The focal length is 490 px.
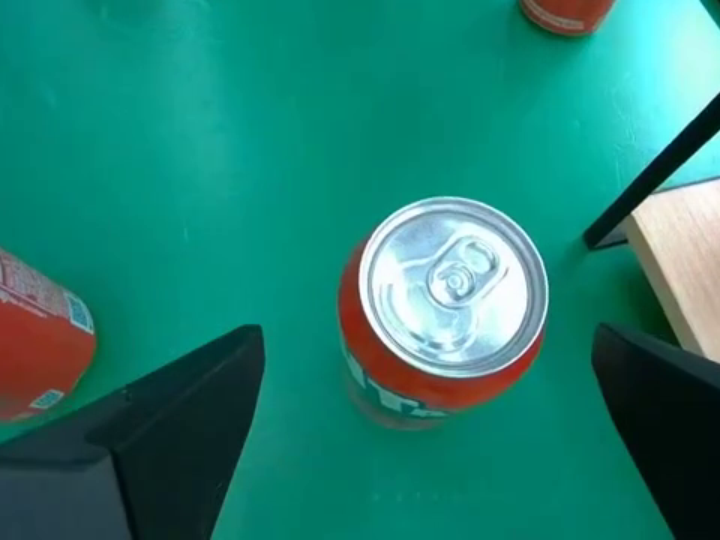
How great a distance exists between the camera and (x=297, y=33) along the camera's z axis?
329mm

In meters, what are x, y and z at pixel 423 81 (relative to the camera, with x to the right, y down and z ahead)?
(0.042, -0.124, 0.316)

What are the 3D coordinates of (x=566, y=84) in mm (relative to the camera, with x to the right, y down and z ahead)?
(140, -126, 318)

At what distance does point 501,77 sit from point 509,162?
68 mm

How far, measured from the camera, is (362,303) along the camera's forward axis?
5.25 inches

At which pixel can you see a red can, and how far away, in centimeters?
(440, 306), 13.3 centimeters

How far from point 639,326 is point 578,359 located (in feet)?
0.14

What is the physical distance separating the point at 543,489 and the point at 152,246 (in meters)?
0.24

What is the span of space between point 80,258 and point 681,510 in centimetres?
28.0

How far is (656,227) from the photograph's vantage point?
0.23m

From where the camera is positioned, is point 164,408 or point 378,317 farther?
point 378,317

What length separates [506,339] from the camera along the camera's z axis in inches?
5.13

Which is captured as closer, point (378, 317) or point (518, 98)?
point (378, 317)

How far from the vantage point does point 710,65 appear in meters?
0.33

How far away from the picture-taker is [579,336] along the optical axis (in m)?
0.25

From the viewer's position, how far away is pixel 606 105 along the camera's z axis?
313 millimetres

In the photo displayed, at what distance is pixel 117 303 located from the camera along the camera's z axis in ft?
0.84

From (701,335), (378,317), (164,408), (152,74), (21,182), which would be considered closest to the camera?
(164,408)
